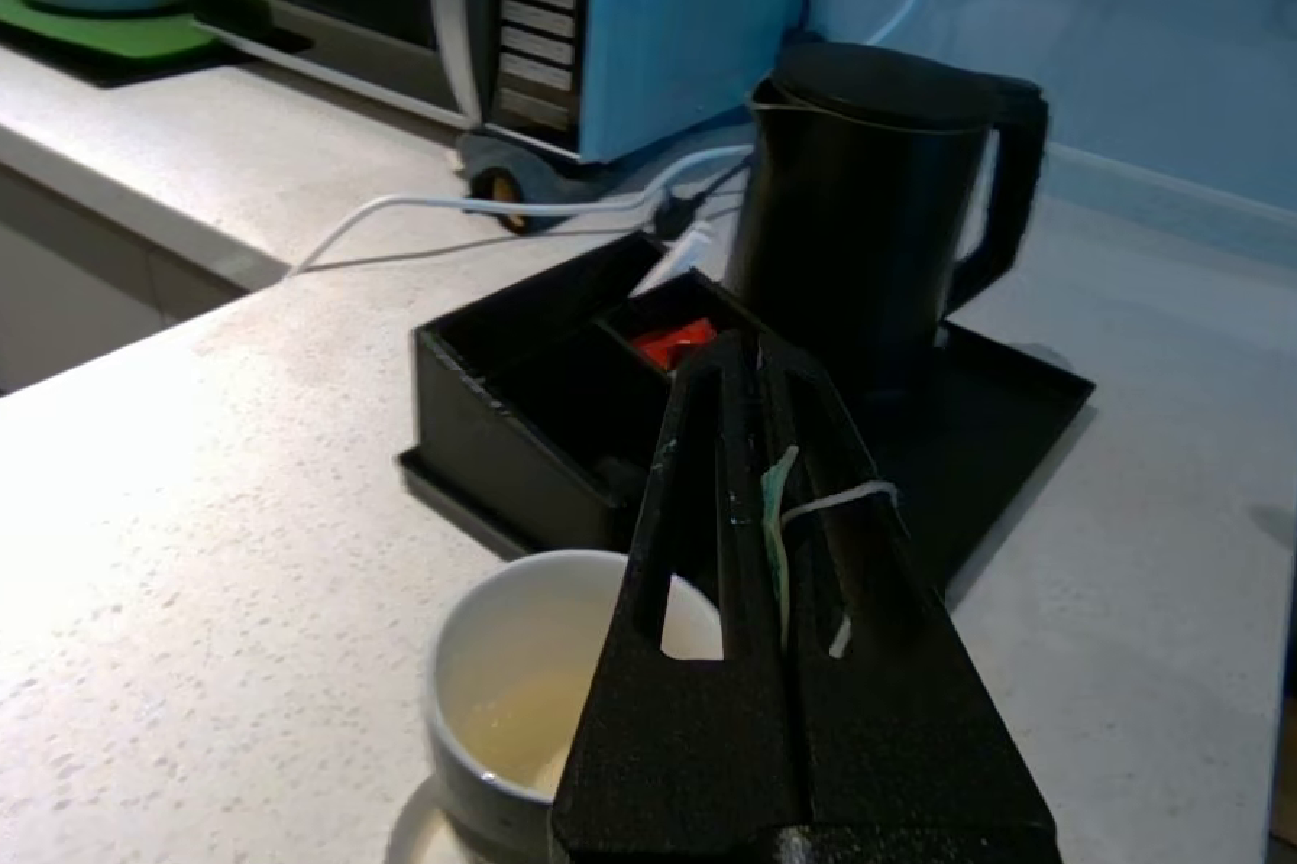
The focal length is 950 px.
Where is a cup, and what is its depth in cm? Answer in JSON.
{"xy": [523, 631], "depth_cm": 30.8}
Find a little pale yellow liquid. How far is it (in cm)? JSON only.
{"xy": [516, 728], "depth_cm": 31.7}
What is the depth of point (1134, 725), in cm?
40.4
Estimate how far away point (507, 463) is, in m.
0.408
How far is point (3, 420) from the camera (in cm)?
46.9
